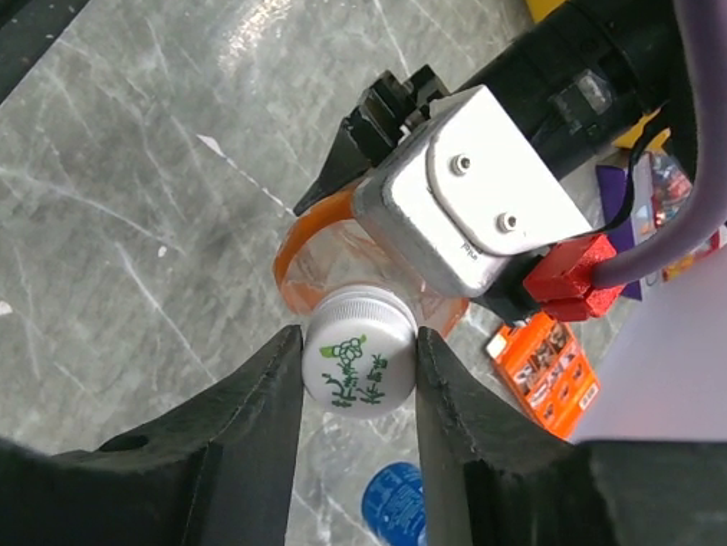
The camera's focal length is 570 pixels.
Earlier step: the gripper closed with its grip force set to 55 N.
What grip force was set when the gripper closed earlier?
The grip force was set to 55 N.
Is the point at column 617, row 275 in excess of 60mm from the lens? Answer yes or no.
Yes.
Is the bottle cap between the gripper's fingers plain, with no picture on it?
No, it has a green drawing on it.
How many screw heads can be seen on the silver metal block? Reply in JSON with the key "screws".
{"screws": 2}
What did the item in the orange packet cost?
I can't tell what it cost from the photo.
